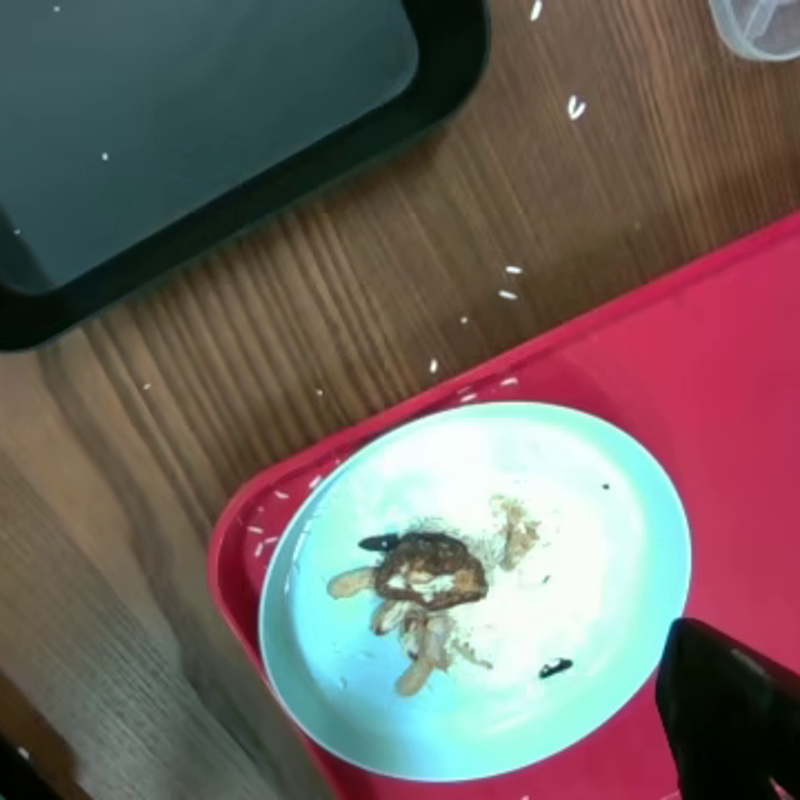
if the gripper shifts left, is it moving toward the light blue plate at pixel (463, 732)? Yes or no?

no

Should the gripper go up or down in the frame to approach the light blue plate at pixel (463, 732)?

down

